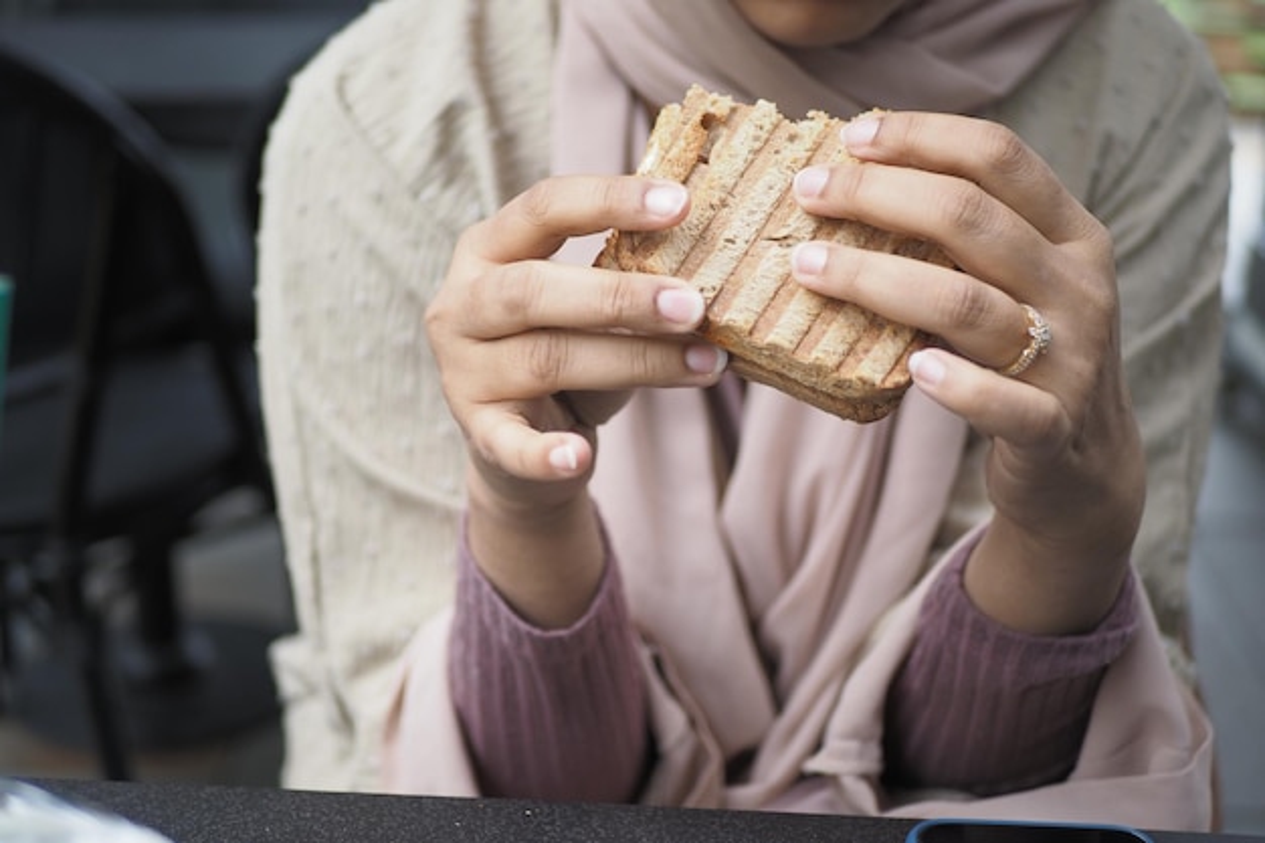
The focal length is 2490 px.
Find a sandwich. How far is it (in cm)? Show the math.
Position in the image: (758, 255)
Opposite edges: (669, 106), (880, 417)
Size in pixels = √((880 − 669)² + (417 − 106)²) = 376 px
Real size ≈ 10.0 cm
Distance = focal length × real size / size in pixels = 2490 × 10.0 / 376 = 66.2 cm
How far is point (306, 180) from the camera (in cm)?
85.7
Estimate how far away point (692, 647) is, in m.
0.838
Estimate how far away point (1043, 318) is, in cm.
65.3
